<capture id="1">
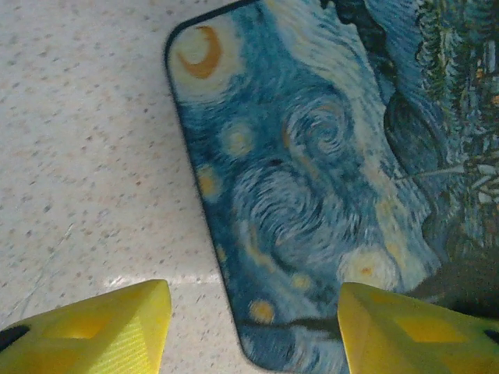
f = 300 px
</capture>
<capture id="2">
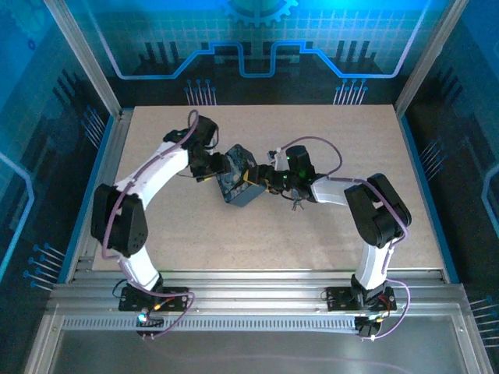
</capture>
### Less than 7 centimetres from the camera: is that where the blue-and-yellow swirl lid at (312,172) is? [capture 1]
no

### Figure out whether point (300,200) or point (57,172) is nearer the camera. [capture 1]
point (300,200)

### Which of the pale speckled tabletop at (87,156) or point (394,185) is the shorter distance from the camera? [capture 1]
point (394,185)

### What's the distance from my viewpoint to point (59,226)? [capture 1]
18.5 centimetres

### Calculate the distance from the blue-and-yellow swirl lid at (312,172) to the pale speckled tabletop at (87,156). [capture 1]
13.4 centimetres

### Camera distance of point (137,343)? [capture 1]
7.0 centimetres

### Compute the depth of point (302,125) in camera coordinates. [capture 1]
12.9 centimetres

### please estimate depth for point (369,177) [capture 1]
12.3 centimetres

